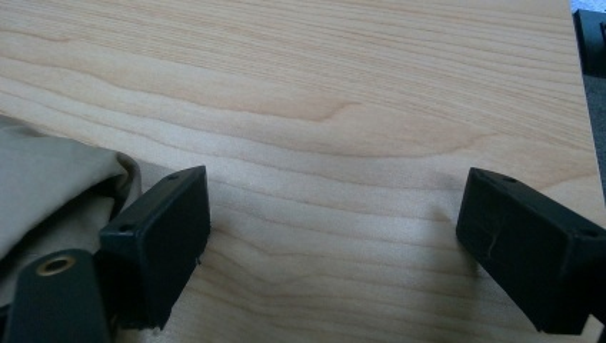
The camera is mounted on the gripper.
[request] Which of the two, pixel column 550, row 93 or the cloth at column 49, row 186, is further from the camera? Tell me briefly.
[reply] Pixel column 550, row 93 is further.
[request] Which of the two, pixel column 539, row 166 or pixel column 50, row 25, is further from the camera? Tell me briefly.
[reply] Pixel column 50, row 25 is further.
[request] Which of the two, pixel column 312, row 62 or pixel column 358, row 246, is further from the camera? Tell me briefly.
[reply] Pixel column 312, row 62 is further.
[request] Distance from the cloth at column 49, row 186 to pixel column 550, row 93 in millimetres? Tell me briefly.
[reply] Around 175 millimeters.
